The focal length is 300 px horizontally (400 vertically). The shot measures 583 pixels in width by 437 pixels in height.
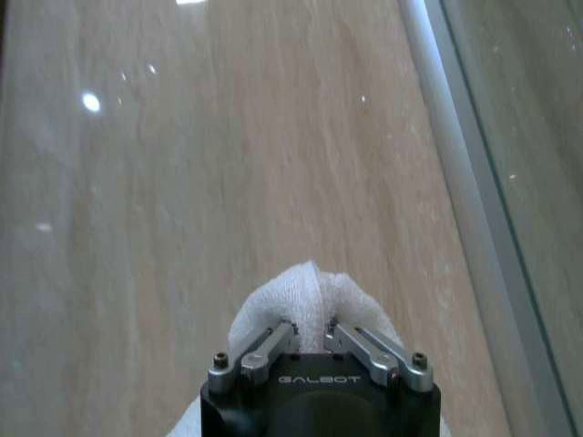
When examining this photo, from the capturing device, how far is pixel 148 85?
0.354m

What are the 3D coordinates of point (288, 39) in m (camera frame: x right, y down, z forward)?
(-0.006, -0.184, 0.385)

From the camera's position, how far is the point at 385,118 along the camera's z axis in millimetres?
366

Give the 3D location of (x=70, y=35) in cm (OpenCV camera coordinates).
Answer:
(-27.7, -17.8, 36.3)

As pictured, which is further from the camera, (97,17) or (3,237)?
(97,17)

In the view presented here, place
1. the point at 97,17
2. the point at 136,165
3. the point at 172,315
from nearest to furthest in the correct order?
1. the point at 172,315
2. the point at 136,165
3. the point at 97,17

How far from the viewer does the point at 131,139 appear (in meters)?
0.336

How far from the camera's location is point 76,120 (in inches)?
13.26

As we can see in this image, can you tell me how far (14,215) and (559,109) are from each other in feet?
2.163

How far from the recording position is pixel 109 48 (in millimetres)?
362

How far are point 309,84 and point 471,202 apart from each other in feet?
0.712

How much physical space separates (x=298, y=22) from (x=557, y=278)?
38.3cm

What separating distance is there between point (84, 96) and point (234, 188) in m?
0.201

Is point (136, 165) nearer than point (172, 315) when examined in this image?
No

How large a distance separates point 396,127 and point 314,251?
162mm

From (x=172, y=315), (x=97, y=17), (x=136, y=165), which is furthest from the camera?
(x=97, y=17)

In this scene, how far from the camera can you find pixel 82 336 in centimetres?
28.3

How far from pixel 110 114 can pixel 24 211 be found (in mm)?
117

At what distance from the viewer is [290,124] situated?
0.355 metres

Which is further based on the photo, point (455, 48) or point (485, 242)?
point (455, 48)

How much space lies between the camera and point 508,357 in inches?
11.26

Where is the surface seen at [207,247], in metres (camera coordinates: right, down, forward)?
(-0.091, 0.018, 0.312)

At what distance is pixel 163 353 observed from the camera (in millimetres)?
285
